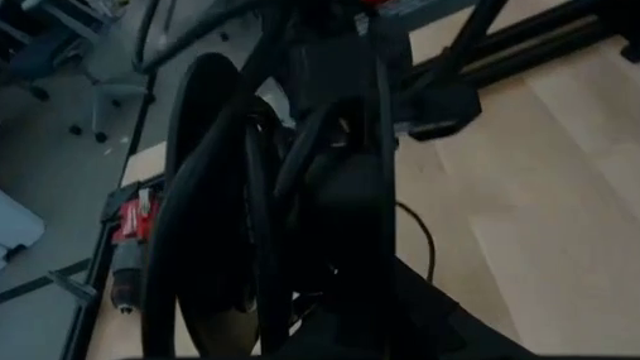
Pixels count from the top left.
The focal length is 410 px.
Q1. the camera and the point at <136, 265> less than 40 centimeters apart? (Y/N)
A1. N

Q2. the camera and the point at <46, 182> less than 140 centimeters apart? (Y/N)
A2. N

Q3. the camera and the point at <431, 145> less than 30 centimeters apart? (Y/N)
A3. N

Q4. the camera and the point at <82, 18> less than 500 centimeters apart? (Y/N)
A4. Y

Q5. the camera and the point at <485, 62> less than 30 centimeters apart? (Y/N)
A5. N

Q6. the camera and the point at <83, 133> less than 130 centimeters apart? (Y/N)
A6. N

